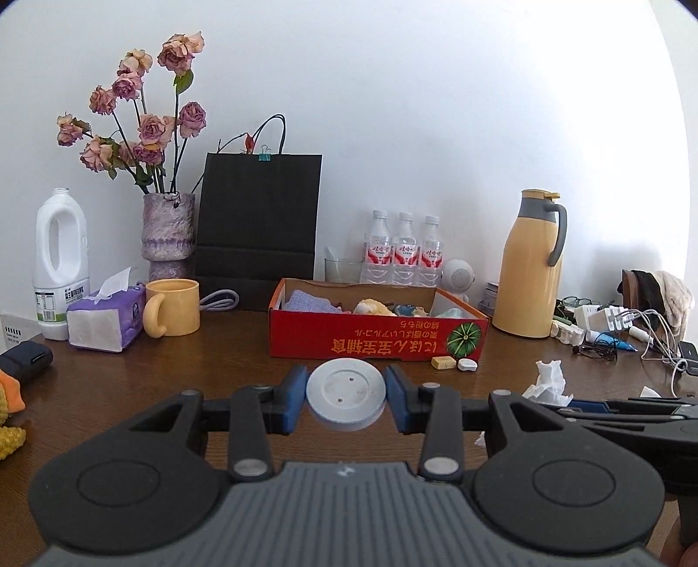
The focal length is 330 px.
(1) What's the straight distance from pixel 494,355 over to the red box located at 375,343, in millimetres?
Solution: Somewhere around 223 millimetres.
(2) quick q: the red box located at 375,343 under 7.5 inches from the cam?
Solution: no
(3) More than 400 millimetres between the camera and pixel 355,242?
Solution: yes
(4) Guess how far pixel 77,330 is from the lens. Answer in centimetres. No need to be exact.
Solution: 35 centimetres from the camera.
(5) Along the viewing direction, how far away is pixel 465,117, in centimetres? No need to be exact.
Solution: 72 centimetres from the camera.
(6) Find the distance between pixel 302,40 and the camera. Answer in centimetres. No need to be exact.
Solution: It's roughly 64 centimetres from the lens.
